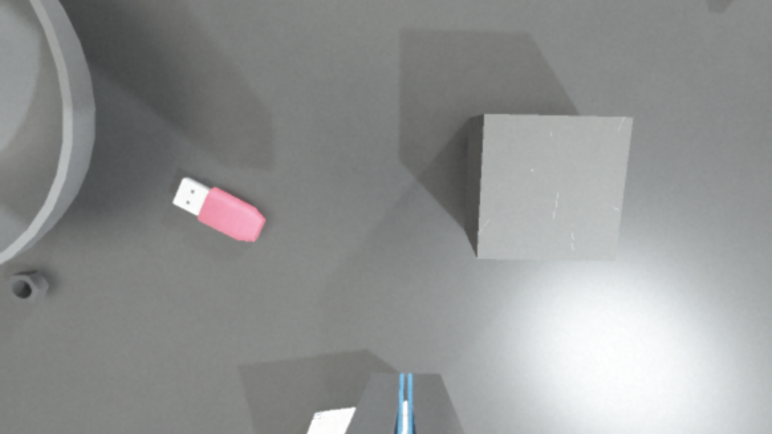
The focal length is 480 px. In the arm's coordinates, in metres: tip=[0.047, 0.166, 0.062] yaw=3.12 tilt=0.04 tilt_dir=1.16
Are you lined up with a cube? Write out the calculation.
Cube: at (545, 186)
Where the gripper would land: (411, 286)
Error right in the picture ≈ 0.045 m
Error up in the picture ≈ 0.053 m
Picture right, in the arm's axes = (cos(yaw), sin(yaw)) = (cos(3.12), sin(3.12)) = (-1.000, 0.022)
Picture up, in the arm's axes = (-sin(yaw), cos(yaw)) = (-0.022, -1.000)
Move = error right × picture right + error up × picture up = 0.045 × (-1.000, 0.022) + 0.053 × (-0.022, -1.000) = (-0.046, -0.052) m
New position = tip + move = (0.047, 0.166) + (-0.046, -0.052) = (0.001, 0.114) m
Length of the move = √((-0.046)² + (-0.052)²) = 0.069 m
Lined up (within 0.02 m)? 0.069 ≥ 0.02, so no
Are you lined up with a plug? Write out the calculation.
Plug: at (220, 210)
Where the gripper would land: (411, 286)
Error right in the picture ≈ -0.082 m
Error up in the picture ≈ 0.034 m
Picture right, in the arm's axes = (cos(yaw), sin(yaw)) = (cos(3.12), sin(3.12)) = (-1.000, 0.022)
Picture up, in the arm's axes = (-sin(yaw), cos(yaw)) = (-0.022, -1.000)
Move = error right × picture right + error up × picture up = -0.082 × (-1.000, 0.022) + 0.034 × (-0.022, -1.000) = (0.081, -0.036) m
New position = tip + move = (0.047, 0.166) + (0.081, -0.036) = (0.128, 0.130) m
Length of the move = √(0.081² + (-0.036)²) = 0.089 m
Lined up (within 0.02 m)? 0.089 ≥ 0.02, so no
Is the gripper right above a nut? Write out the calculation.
Nut: at (21, 292)
Where the gripper would land: (411, 286)
Error right in the picture ≈ -0.177 m
Error up in the picture ≈ -0.007 m
Picture right, in the arm's axes = (cos(yaw), sin(yaw)) = (cos(3.12), sin(3.12)) = (-1.000, 0.022)
Picture up, in the arm's axes = (-sin(yaw), cos(yaw)) = (-0.022, -1.000)
Move = error right × picture right + error up × picture up = -0.177 × (-1.000, 0.022) + (-0.007) × (-0.022, -1.000) = (0.177, 0.003) m
New position = tip + move = (0.047, 0.166) + (0.177, 0.003) = (0.224, 0.169) m
Length of the move = √(0.177² + 0.003²) = 0.177 m
Lined up (within 0.02 m)? 0.177 ≥ 0.02, so no
